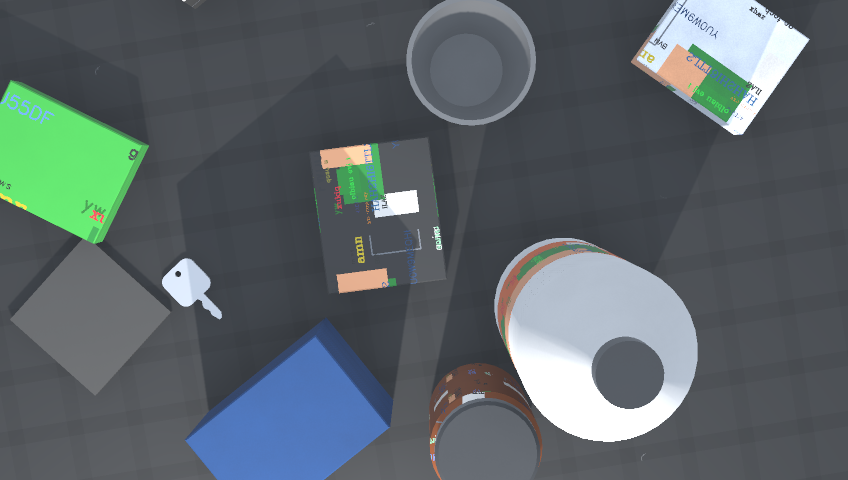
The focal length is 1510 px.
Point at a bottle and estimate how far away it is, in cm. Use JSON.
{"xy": [595, 339], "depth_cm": 68.4}
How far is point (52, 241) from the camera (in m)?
0.965
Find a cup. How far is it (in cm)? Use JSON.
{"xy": [471, 61], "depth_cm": 95.5}
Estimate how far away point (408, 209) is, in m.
0.934
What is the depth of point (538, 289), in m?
0.749
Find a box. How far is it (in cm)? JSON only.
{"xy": [721, 56], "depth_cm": 93.2}
